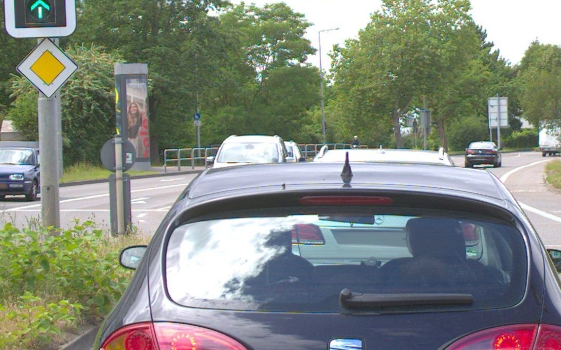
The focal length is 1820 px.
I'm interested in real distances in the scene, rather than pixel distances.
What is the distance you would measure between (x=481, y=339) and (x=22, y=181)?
4196 cm

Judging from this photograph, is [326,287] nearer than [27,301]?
Yes

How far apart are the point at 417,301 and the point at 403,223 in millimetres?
769

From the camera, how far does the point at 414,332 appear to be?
528 centimetres

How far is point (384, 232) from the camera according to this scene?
5.50 metres

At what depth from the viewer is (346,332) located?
5331 millimetres

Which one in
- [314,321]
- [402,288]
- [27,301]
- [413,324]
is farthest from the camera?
[27,301]

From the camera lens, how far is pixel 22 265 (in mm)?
14207

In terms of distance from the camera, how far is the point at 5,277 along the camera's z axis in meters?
13.9

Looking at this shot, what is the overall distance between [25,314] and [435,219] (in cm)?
667

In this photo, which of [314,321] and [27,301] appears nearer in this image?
[314,321]

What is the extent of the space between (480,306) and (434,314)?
0.21 m

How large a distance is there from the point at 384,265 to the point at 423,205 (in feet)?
0.73

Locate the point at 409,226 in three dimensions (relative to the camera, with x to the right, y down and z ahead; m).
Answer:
(0.40, 0.16, 5.60)

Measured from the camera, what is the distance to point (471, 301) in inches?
233

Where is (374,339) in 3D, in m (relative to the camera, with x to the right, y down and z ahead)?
(0.27, 0.48, 5.31)

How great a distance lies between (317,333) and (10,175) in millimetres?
41986

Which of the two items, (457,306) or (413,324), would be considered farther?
(457,306)

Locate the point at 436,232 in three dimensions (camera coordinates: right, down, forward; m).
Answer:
(0.48, 0.18, 5.62)

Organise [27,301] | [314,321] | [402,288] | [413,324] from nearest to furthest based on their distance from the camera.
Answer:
[413,324] < [314,321] < [402,288] < [27,301]

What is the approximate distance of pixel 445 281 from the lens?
5967mm

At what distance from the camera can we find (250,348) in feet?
17.4

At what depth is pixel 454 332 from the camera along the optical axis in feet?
17.5
